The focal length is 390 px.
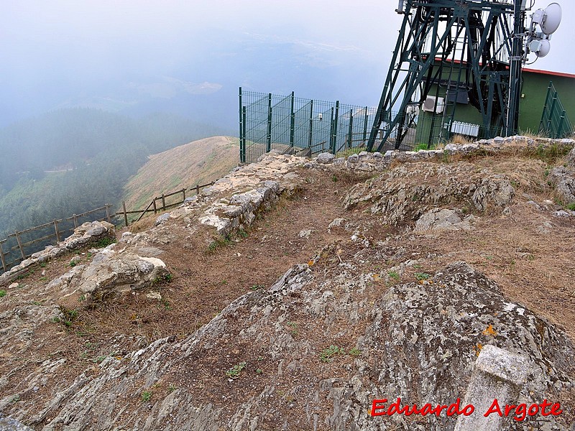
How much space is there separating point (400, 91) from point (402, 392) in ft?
56.1

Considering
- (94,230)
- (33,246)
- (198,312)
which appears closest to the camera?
(198,312)

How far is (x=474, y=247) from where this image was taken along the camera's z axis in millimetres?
8023

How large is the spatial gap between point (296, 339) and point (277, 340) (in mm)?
331

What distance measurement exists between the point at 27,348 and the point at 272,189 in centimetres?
948

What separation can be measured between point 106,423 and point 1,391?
2.24 m

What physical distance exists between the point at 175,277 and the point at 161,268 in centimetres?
44

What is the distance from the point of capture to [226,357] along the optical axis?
20.9ft

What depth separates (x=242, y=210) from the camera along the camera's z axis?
13359 millimetres

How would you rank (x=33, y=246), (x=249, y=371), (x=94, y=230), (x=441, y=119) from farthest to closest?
(x=33, y=246)
(x=441, y=119)
(x=94, y=230)
(x=249, y=371)

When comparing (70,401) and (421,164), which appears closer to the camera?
(70,401)

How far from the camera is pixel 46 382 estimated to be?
6613 mm

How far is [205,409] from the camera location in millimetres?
5480

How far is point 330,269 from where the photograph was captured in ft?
27.7

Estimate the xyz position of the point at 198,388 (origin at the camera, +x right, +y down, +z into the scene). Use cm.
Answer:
(-134, 259, 584)

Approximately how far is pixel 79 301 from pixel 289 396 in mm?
5606

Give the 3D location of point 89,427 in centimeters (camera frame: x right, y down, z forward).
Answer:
(-290, 310, 570)

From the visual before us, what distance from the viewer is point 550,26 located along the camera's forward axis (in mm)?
16797

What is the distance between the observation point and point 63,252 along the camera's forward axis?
48.6 ft

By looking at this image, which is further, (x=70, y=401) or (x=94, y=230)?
(x=94, y=230)

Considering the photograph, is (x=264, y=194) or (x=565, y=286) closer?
(x=565, y=286)

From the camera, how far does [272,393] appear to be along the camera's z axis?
5500 mm

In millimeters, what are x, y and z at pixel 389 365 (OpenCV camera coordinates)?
(1406, 2081, 5387)
